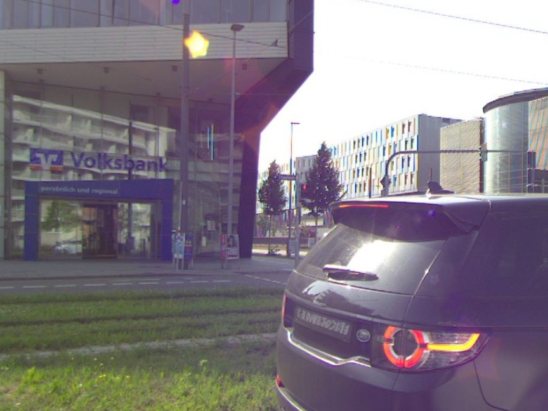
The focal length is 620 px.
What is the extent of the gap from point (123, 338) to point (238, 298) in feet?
13.2

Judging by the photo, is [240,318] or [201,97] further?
[201,97]

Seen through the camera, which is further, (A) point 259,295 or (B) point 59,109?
(B) point 59,109

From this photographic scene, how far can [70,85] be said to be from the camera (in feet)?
112

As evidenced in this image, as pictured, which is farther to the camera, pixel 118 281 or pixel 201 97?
pixel 201 97

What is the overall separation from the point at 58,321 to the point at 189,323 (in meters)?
1.92

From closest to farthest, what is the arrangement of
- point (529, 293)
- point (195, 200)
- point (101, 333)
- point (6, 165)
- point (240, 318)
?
1. point (529, 293)
2. point (101, 333)
3. point (240, 318)
4. point (6, 165)
5. point (195, 200)

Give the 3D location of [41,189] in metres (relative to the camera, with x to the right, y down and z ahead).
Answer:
(-10.30, -0.63, 31.07)

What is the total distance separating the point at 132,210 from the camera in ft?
127

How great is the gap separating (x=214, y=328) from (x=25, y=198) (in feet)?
80.3

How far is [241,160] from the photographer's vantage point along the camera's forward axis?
33.5 meters

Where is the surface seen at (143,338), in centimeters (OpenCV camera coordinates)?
(-159, 161, 822)

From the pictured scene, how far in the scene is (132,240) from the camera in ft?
127

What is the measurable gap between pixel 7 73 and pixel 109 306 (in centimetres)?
2463

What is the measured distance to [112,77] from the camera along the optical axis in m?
32.2

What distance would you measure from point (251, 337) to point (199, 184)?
33154mm

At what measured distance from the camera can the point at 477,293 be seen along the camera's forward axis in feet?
7.13

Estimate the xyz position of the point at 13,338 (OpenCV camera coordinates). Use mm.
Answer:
(-2965, 1509, 7951)

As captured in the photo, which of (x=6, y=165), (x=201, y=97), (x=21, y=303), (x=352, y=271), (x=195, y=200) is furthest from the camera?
(x=195, y=200)

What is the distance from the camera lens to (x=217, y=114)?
3880cm

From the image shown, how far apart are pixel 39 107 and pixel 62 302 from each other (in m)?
23.6

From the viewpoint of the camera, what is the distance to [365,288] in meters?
2.55

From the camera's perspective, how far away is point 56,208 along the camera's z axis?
33731mm
